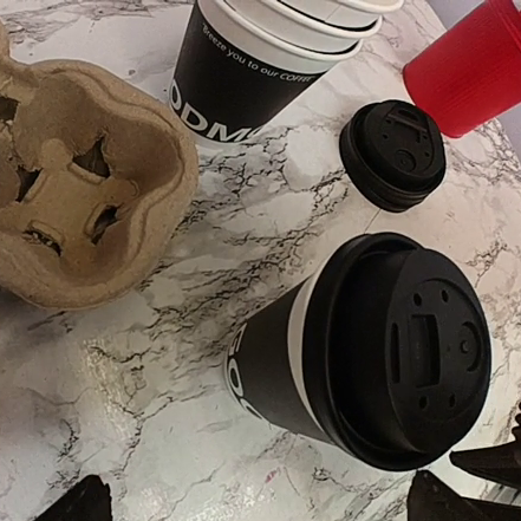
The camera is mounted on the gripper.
- If depth keying removed only the more distant of the red cup near (487, 65) and the brown pulp cup carrier, would the brown pulp cup carrier stay in the picture?
- Yes
- Which sits closer to the frame's left border: the brown pulp cup carrier or the black lid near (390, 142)?
- The brown pulp cup carrier
- Which direction, left or right, is a sideways-moving arm going if it passes over the black lid before the brown pulp cup carrier?
- Left
- If the black lid and the black-lidded black paper cup near (369, 360) were lined up directly in front of the lens without changing how far each is from it, which would stay fully visible, the black-lidded black paper cup near (369, 360) or the black lid?
- The black-lidded black paper cup
- Turn the image a quarter turn anticlockwise: which of the black-lidded black paper cup near (369, 360) or the black lid is then nearer the left-hand edge?
- The black lid
- When rendering a z-buffer whose values increase with distance from the camera, which has the larger value, the brown pulp cup carrier or the red cup near (487, 65)?
- The red cup
